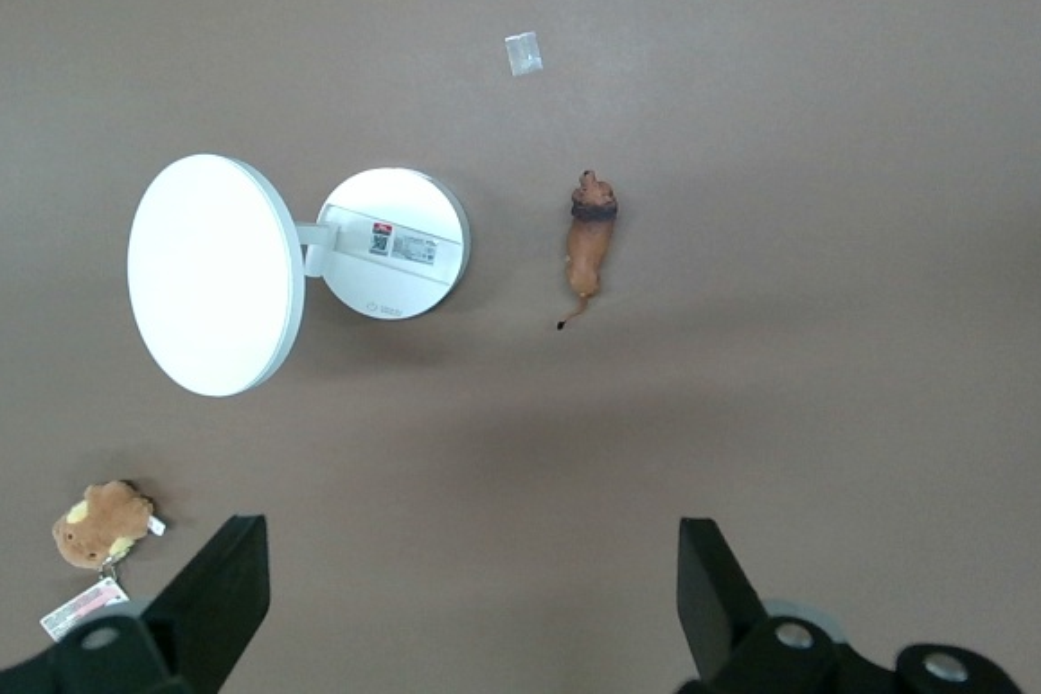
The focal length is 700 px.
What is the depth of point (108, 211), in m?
0.580
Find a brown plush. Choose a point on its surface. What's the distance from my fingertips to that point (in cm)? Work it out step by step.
Where the fingertips would meet: pixel (476, 533), depth ≈ 16.4 cm
Brown plush: pixel (96, 533), depth ≈ 57.9 cm
Ahead = object depth - fingertip depth = 57.9 - 16.4 = 41.5 cm
Right of the fingertips ≈ -34.5 cm
Down from the fingertips ≈ 15.8 cm
Total distance = √(ahead² + right² + down²) = √(41.5² + (-34.5)² + 15.8²) = 56.2 cm
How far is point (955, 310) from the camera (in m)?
0.542
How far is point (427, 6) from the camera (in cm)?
53.9
